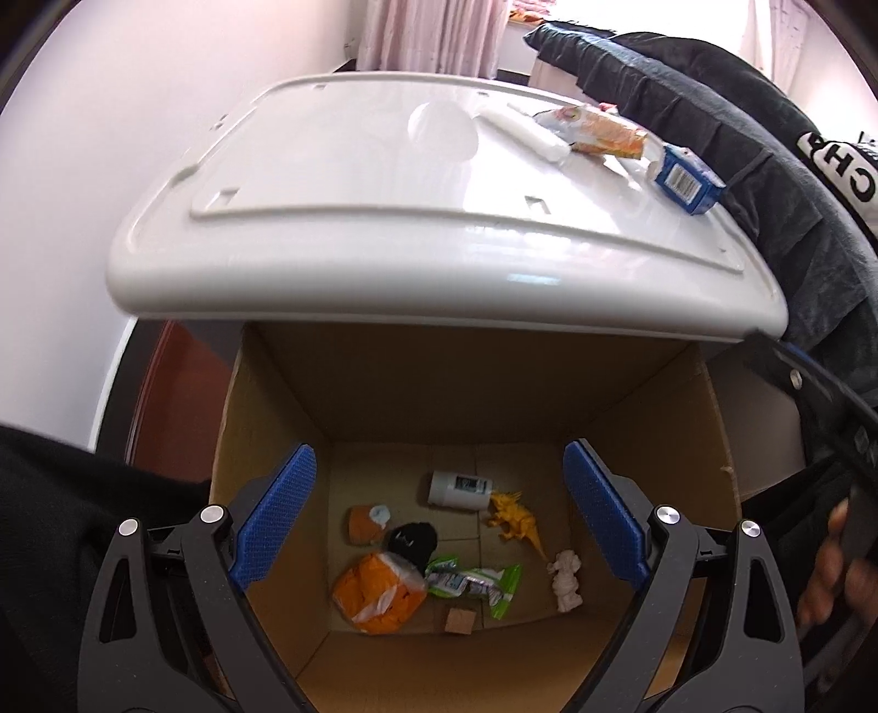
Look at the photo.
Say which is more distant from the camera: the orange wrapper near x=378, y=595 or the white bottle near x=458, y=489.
The white bottle is more distant.
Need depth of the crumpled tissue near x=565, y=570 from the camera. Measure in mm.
That's 365 mm.
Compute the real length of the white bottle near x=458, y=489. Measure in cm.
Probably 7.6 cm.
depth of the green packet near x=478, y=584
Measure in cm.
33.2 cm.
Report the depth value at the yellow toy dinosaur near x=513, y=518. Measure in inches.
That's 15.6 in.
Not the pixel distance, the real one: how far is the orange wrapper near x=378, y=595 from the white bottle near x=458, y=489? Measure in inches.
approx 6.5 in
